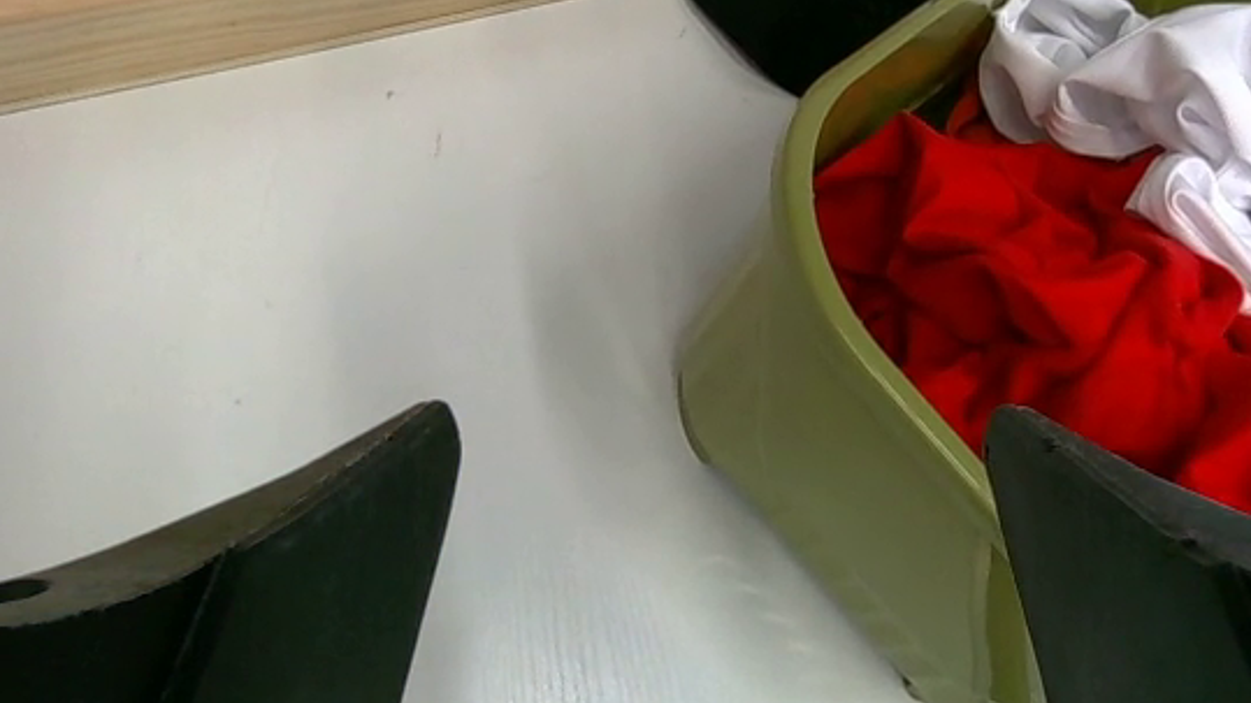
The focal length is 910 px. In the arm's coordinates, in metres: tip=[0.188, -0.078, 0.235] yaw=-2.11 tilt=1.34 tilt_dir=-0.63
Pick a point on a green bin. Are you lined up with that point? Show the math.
Green bin: pixel (794, 404)
Where the gripper would land if lowered straight down: (496, 606)
Gap right in the image ~ 0.070 m
Gap up in the image ~ 0.053 m
Image right, in the arm's axes = (cos(yaw), sin(yaw)) = (cos(-2.11), sin(-2.11)) = (-0.513, -0.858)
Image up, in the arm's axes = (-sin(yaw), cos(yaw)) = (0.858, -0.513)
Move = gap right * image right + gap up * image up = 0.070 * (-0.513, -0.858) + 0.053 * (0.858, -0.513) = (0.010, -0.087) m
Target = tip + move = (0.188, -0.078) + (0.010, -0.087) = (0.198, -0.165) m
Length of the move = sqrt(0.010**2 + (-0.087)**2) = 0.088 m
Lined up (within 0.02 m)? 0.088 >= 0.02, so no
